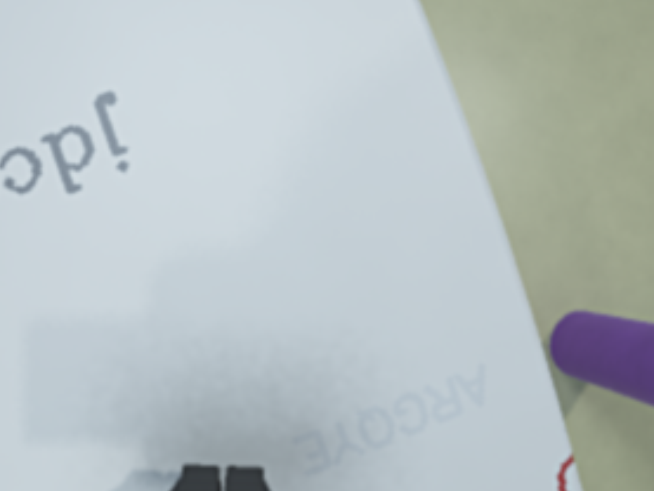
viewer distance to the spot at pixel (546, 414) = 0.158m.
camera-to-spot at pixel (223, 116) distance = 0.148m.
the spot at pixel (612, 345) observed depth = 0.808m.
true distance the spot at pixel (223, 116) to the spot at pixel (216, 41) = 0.016m.
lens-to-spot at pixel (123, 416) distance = 0.145m.
